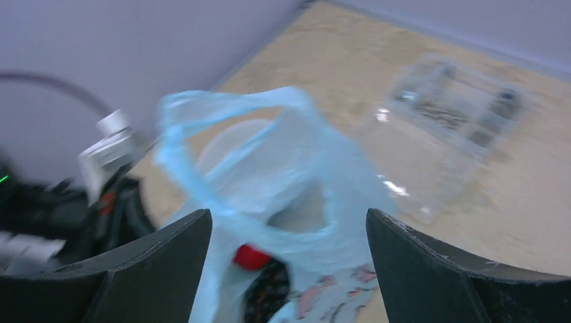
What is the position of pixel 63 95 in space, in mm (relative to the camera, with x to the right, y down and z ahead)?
(-458, -142, 582)

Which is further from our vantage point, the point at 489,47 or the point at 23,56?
the point at 489,47

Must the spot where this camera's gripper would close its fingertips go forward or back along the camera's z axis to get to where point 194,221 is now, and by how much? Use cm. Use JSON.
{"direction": "back", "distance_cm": 2.6}

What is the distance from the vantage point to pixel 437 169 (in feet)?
1.576

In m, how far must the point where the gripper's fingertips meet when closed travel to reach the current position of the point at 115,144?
0.215

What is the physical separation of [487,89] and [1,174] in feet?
2.196

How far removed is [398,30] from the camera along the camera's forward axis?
2.163 feet

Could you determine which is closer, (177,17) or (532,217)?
(532,217)

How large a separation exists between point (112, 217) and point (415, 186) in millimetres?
428

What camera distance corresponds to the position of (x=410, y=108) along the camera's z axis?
0.543 metres

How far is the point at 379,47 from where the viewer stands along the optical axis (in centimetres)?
65.1

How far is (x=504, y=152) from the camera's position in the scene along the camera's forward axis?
462 mm

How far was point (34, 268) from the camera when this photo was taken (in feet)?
0.912

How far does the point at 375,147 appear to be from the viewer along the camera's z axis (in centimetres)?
53.3

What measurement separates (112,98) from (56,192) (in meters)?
0.426

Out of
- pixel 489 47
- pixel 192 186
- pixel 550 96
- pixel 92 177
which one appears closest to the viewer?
pixel 192 186

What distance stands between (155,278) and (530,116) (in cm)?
59.8

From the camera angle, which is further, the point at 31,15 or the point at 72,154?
the point at 72,154

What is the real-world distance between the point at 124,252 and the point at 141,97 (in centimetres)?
70.0

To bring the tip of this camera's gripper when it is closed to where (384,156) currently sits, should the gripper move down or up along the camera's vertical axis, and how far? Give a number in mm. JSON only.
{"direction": "up", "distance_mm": 42}

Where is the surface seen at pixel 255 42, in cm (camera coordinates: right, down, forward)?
(-10.0, -34.6, 82.0)

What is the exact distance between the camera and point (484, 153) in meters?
0.465

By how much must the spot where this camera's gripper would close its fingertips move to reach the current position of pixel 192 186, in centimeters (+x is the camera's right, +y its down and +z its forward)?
(-6.4, -1.2, 4.9)

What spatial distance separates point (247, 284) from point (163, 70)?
0.538m

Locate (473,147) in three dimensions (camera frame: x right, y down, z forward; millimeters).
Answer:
(298, -30, 474)

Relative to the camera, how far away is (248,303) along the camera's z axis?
39.9 cm

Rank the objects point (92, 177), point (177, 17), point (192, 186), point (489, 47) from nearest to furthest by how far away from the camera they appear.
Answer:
point (192, 186), point (92, 177), point (489, 47), point (177, 17)
